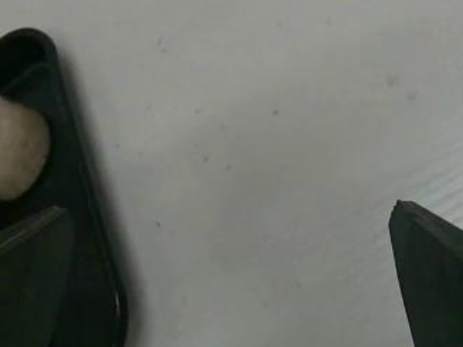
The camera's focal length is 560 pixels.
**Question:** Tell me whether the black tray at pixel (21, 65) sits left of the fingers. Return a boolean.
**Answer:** true

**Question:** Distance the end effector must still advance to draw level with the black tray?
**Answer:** The gripper's remaining advance to be level with the black tray is 21.0 cm.

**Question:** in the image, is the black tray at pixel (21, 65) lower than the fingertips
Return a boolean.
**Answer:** False.

